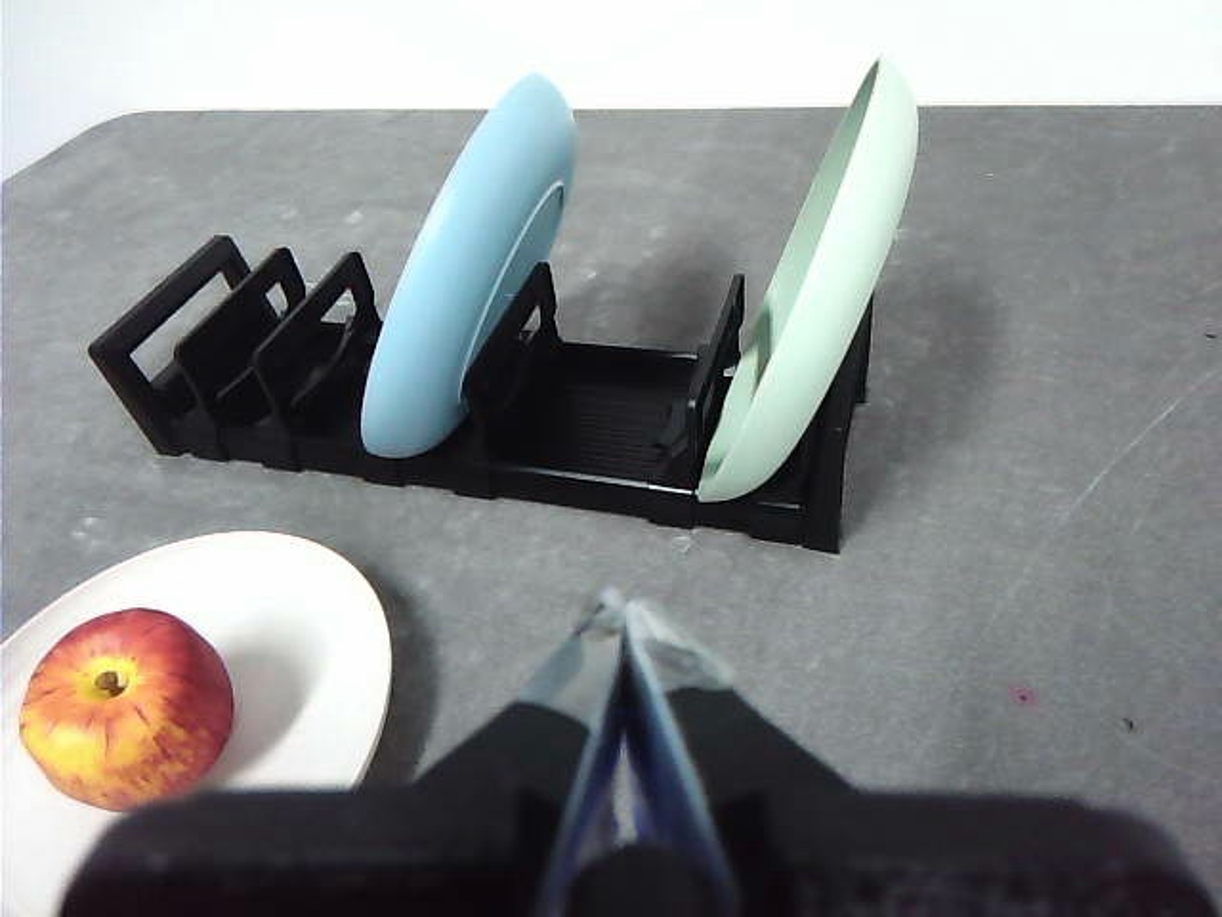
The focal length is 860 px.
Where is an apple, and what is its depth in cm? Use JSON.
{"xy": [128, 707], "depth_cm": 31.0}
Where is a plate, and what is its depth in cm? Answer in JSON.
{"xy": [308, 629], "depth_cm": 39.3}
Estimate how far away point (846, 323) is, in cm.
30.1
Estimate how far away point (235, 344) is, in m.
0.506
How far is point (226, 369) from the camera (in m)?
0.498
